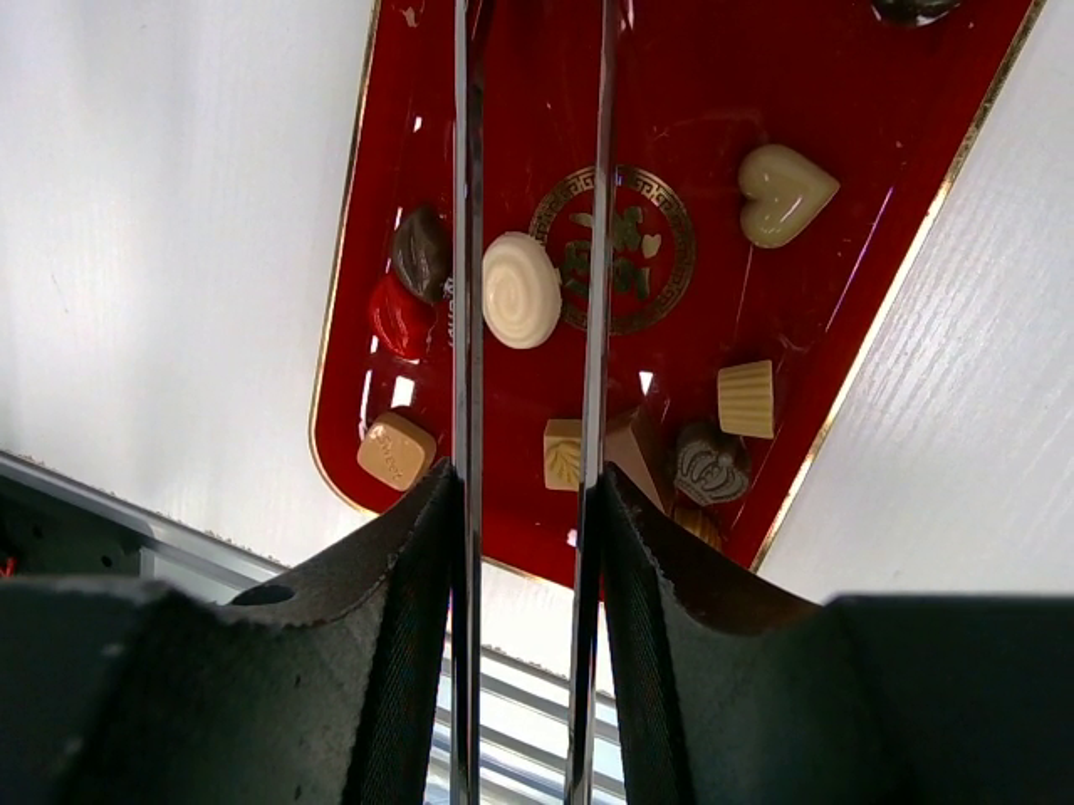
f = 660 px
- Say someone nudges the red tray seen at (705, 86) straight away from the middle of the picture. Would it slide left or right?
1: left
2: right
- 2
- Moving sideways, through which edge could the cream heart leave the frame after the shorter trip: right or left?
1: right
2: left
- 1
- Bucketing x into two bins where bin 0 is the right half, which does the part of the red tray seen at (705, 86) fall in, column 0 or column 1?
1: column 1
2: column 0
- 2
